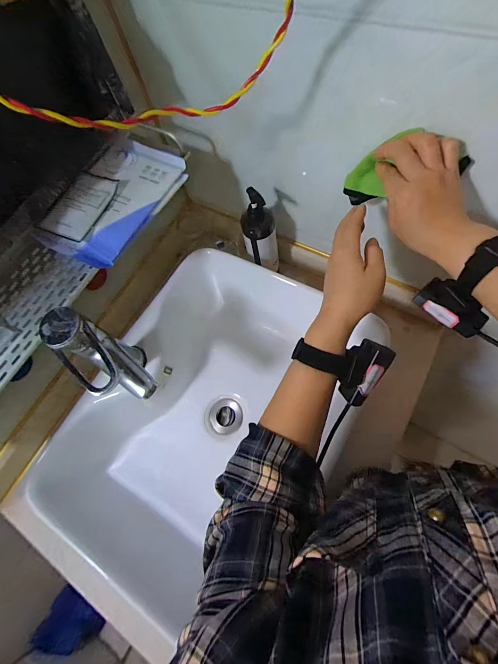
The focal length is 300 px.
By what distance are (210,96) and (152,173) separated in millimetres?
128

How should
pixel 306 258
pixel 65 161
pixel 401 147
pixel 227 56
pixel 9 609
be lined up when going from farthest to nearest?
pixel 9 609, pixel 306 258, pixel 65 161, pixel 227 56, pixel 401 147

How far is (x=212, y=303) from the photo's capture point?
1.852 ft

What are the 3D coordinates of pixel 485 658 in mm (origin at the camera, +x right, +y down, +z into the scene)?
(106, 147, 133)

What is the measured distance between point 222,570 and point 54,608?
1068mm

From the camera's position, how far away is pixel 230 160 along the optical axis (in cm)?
49.9

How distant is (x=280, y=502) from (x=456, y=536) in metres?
0.13

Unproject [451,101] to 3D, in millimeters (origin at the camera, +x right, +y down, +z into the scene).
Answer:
(193, -219, 282)

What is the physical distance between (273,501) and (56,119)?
366mm

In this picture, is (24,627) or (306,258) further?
(24,627)

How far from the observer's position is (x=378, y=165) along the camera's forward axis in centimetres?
34.5

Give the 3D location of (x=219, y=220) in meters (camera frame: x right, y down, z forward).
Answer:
(-0.062, -0.236, 0.624)

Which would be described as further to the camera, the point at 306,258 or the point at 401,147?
the point at 306,258

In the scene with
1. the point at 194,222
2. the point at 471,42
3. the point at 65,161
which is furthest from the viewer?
the point at 194,222

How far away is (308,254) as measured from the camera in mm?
589

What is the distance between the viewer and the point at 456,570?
0.546ft

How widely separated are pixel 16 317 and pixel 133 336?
0.15 metres

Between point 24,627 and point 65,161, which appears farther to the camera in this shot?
point 24,627

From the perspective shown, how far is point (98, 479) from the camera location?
1.608 feet

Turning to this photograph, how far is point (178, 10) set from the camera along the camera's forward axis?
0.34 meters

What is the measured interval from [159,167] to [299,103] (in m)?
0.20

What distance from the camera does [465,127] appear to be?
29.1 cm

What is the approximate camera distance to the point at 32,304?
0.38 metres
